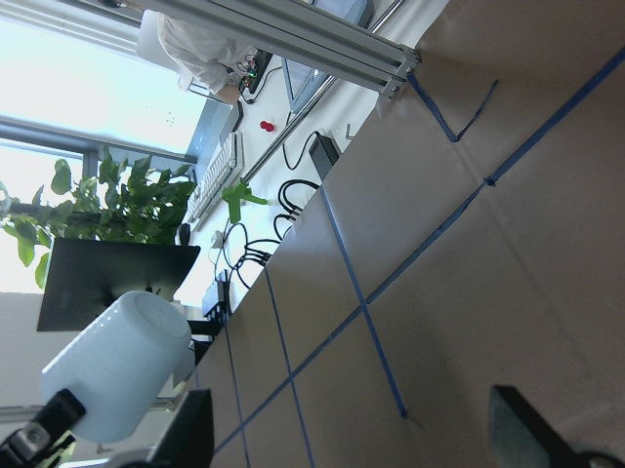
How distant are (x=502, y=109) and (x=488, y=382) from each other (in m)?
0.287

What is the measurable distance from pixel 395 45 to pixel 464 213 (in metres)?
0.237

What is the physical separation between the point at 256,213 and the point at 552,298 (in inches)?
33.27

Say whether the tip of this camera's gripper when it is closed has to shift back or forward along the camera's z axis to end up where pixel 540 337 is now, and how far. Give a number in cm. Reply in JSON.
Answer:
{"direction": "forward", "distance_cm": 26.2}

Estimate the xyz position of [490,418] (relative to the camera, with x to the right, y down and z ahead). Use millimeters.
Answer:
(56, 59, 144)

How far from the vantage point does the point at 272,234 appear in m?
1.066

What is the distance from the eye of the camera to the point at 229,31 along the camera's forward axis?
1.635ft

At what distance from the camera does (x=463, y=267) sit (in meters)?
0.506

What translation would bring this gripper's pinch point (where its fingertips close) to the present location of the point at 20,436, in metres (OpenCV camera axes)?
(-0.225, 0.089, 0.167)

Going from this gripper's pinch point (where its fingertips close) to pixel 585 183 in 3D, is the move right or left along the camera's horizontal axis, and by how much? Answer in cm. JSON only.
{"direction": "right", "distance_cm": 22.9}

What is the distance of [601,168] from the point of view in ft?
1.286

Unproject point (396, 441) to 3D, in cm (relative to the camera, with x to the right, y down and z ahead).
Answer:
(10.2, 25.8, 56.5)

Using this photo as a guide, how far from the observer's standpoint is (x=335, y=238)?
2.391 feet

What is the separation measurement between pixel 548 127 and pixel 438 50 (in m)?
0.200

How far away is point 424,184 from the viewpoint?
0.571 meters

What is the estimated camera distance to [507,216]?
18.35 inches

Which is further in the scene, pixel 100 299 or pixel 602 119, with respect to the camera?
pixel 100 299

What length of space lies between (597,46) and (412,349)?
1.221ft

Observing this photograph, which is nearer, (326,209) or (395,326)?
(395,326)

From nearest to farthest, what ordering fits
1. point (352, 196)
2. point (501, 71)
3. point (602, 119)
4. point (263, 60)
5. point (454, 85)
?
1. point (602, 119)
2. point (501, 71)
3. point (454, 85)
4. point (352, 196)
5. point (263, 60)

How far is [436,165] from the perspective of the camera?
558mm

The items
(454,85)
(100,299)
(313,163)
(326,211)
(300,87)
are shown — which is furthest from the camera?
(100,299)

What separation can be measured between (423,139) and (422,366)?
0.281 m

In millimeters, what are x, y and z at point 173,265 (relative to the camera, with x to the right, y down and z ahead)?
(-349, 78, 1123)

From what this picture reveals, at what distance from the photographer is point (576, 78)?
419 millimetres

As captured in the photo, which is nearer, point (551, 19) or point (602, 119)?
point (602, 119)

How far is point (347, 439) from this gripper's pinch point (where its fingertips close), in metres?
0.546
